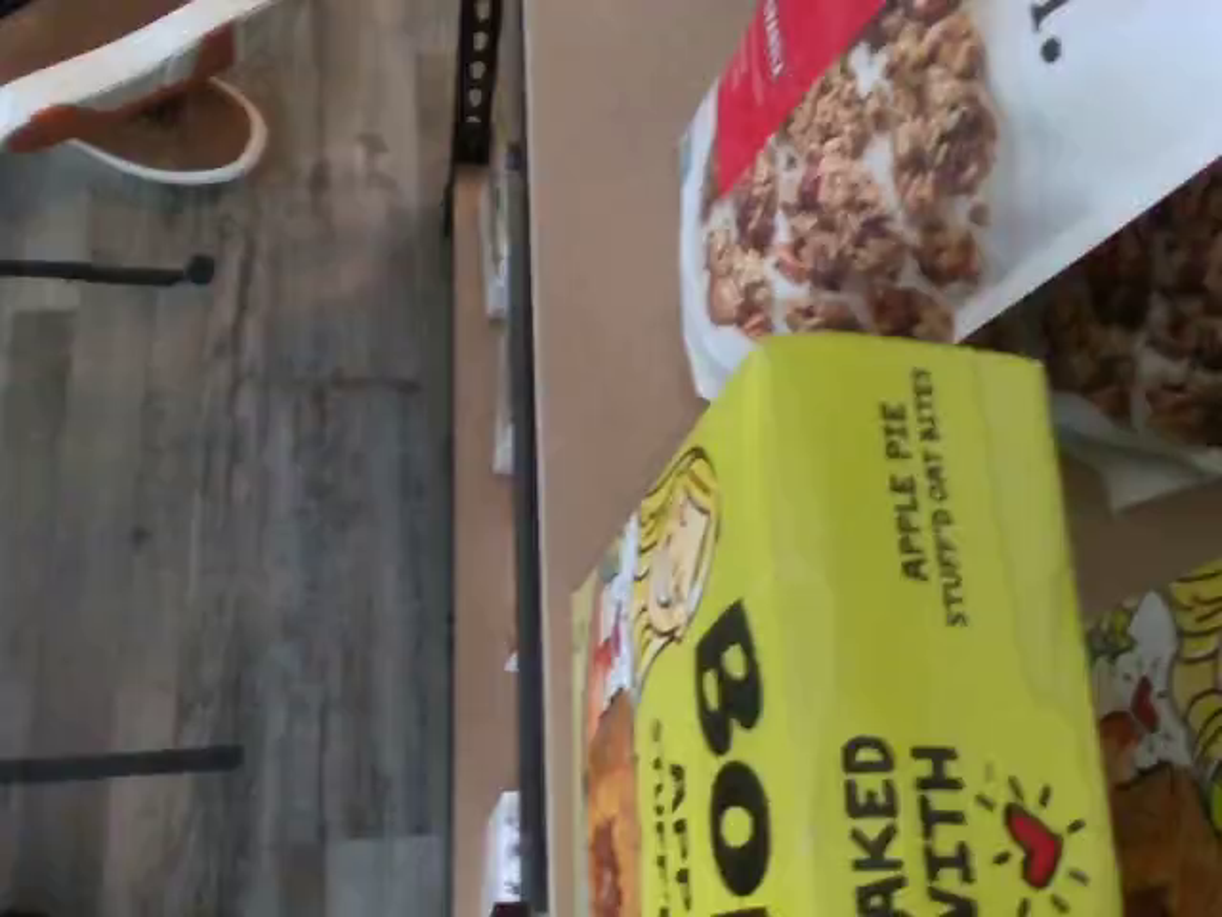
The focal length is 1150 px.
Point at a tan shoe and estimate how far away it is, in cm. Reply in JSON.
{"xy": [205, 134], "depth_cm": 114.1}
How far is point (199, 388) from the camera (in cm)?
109.6
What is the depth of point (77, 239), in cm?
113.6
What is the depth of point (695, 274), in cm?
33.5
